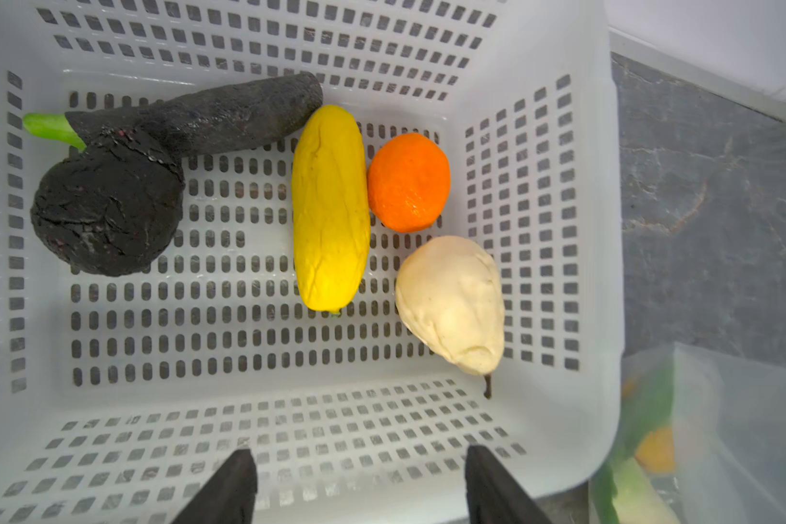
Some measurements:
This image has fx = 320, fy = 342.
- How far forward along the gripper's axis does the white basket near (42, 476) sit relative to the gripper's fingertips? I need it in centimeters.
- 3.7 centimeters
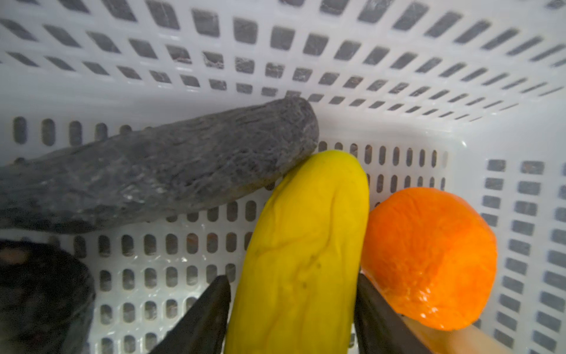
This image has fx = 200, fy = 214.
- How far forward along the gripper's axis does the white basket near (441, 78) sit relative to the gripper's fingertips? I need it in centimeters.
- 2.4 centimeters
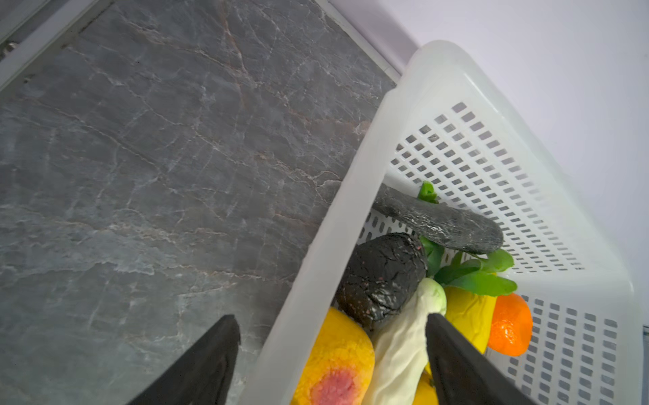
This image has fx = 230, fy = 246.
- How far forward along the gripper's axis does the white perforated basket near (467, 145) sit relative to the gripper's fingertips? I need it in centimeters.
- 11.2 centimeters
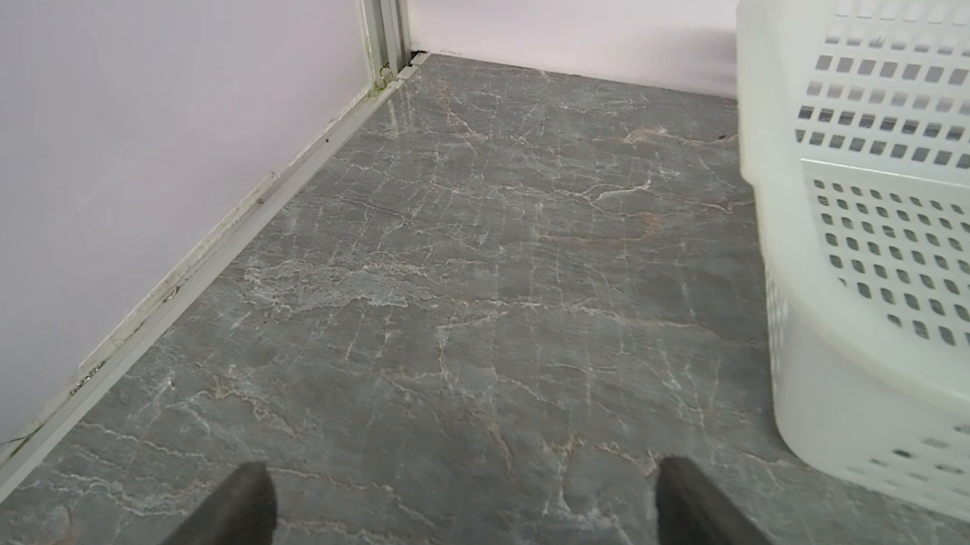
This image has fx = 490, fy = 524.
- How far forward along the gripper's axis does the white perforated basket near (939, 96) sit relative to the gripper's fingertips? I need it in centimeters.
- 20.2 centimeters
